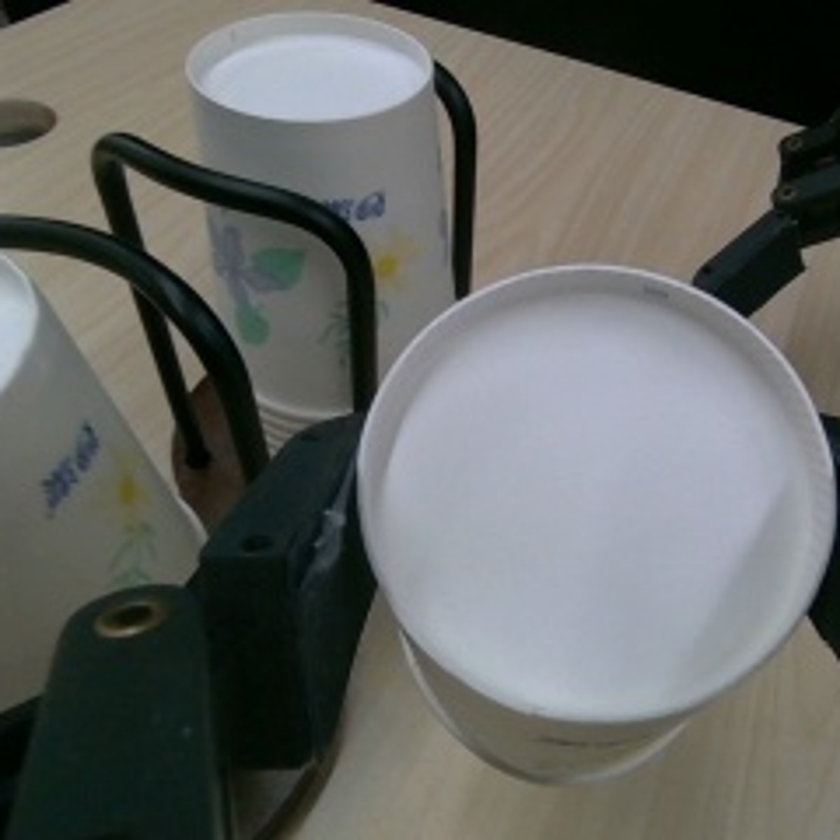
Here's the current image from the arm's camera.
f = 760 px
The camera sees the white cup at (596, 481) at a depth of 8.6 cm.
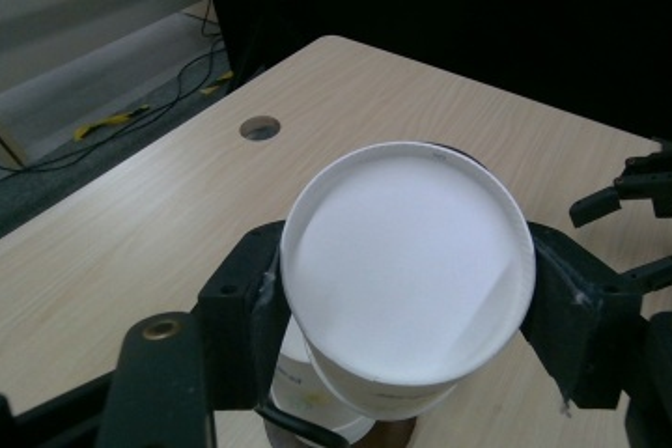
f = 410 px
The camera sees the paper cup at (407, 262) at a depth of 8.7 cm.
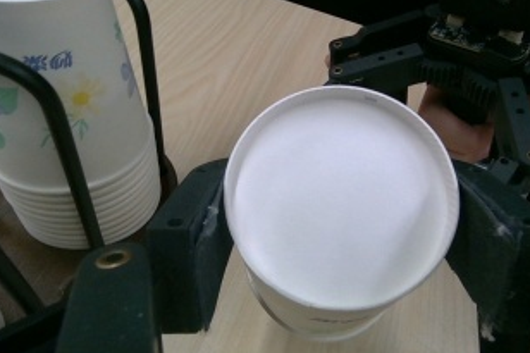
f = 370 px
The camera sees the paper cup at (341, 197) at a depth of 8.5 cm.
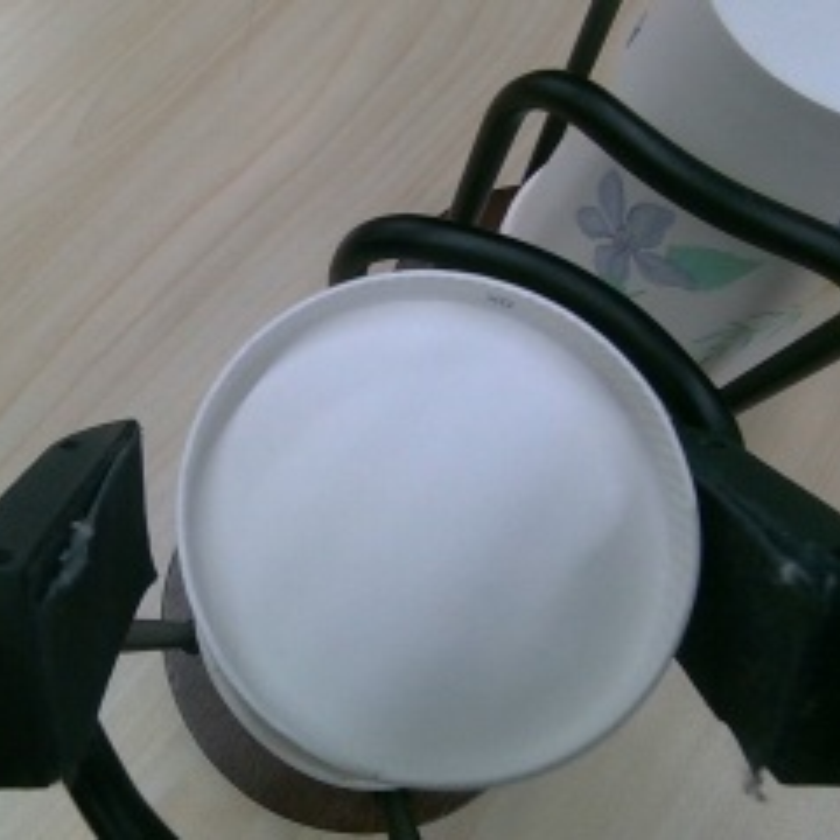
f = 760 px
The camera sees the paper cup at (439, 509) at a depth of 7.4 cm.
